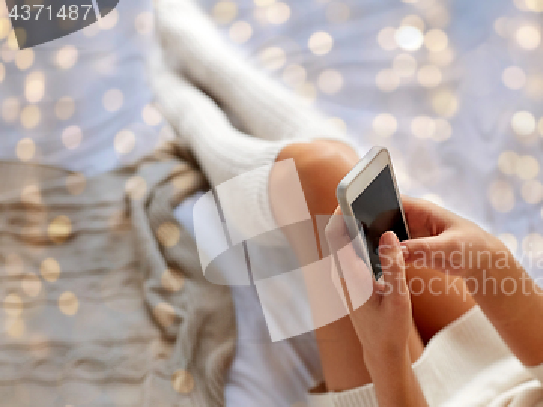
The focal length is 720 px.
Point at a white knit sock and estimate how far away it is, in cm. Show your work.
Pixel: (218, 141)
Edge pixels: (154, 69), (282, 242)
Span in pixels = √((282 − 154)² + (242 − 69)²) = 215 px
Actual span ≈ 29.0 cm
Distance from the camera = focal length × actual span ÷ span in pixels = 720 × 29.0 ÷ 215 = 97.1 cm
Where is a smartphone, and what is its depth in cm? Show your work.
Pixel: (372, 203)
Edge pixels: (369, 150), (378, 278)
Span in pixels = √((378 − 369)² + (278 − 150)²) = 128 px
Actual span ≈ 12.1 cm
Distance from the camera = focal length × actual span ÷ span in pixels = 720 × 12.1 ÷ 128 = 68.1 cm
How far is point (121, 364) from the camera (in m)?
0.822
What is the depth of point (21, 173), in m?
0.949
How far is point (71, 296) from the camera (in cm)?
85.7
